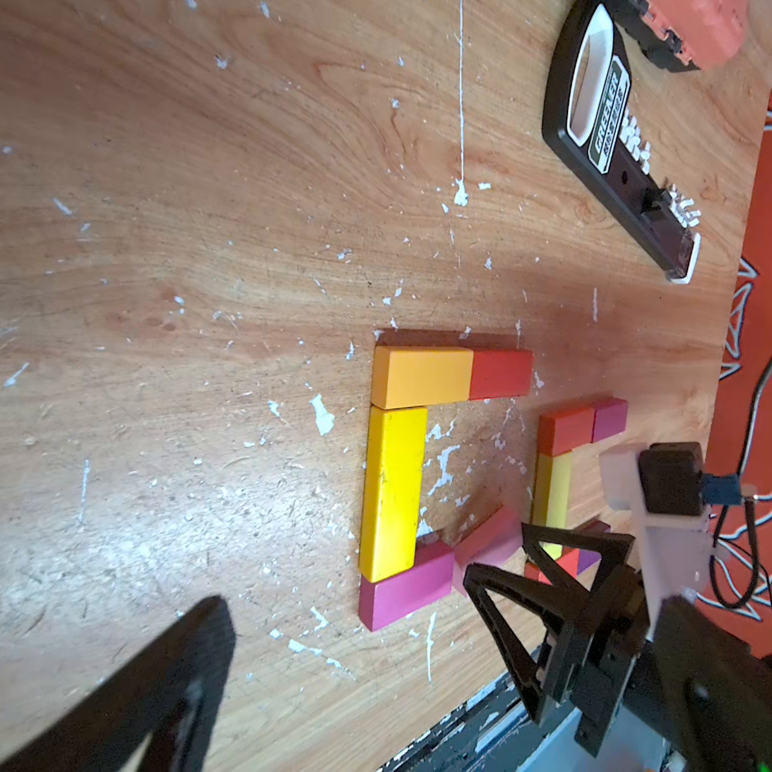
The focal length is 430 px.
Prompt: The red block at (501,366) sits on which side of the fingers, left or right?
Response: right

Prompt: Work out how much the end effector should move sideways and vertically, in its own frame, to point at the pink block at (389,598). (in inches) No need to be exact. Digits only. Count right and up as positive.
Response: [-1, -5]

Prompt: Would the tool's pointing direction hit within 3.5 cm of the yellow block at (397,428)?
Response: nope

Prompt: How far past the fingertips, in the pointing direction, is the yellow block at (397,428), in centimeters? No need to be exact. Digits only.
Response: 13

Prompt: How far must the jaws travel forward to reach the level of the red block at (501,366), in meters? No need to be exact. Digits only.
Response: 0.19

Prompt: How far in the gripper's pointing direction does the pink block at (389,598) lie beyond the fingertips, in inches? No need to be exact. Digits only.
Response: 4

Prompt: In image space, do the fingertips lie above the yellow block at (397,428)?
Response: nope

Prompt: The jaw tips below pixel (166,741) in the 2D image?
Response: nope

